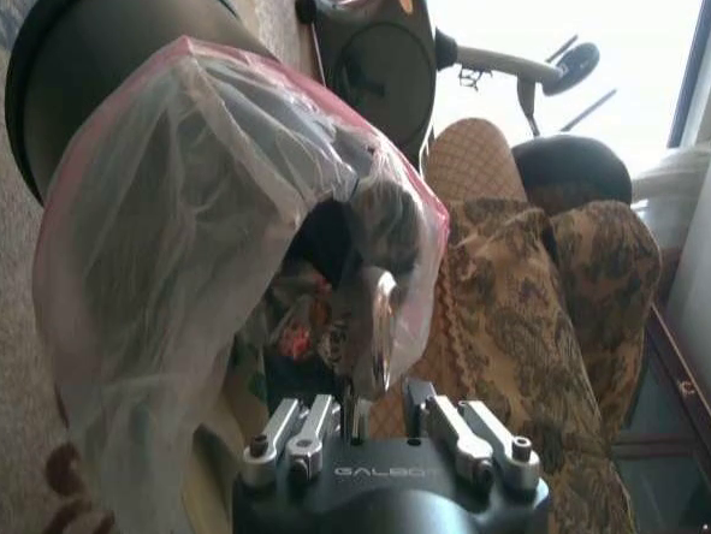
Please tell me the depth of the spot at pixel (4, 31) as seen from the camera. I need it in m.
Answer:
Depth: 0.427 meters.
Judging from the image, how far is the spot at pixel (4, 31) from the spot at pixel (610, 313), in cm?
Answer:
103.5 centimeters
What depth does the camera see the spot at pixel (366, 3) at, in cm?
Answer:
Around 166.7 centimeters.
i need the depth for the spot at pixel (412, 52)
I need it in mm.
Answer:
It's roughly 1707 millimeters from the lens.
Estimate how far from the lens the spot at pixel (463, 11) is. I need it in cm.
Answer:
It's 250.1 centimeters away.
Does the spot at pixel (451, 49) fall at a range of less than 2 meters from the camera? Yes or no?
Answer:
yes
